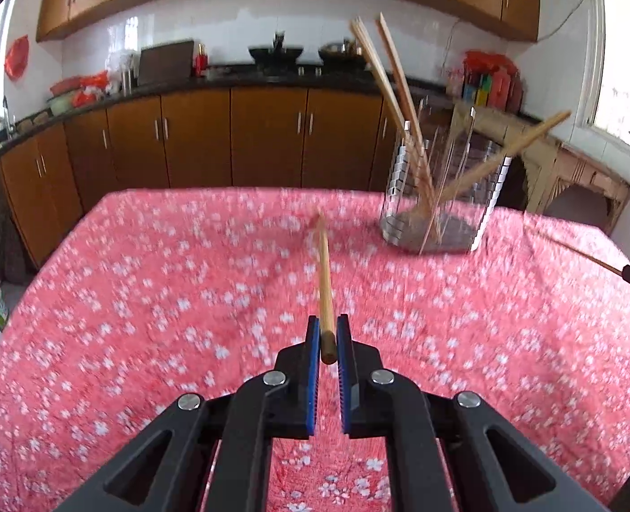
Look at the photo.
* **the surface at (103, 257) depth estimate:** 25.1 cm.
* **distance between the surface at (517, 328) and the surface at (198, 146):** 145.4 cm.
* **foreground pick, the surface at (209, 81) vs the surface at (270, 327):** The surface at (270, 327).
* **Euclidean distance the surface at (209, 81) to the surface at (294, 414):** 146.0 cm.
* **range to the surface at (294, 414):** 6.1 cm.
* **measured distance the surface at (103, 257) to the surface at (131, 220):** 7.7 cm.
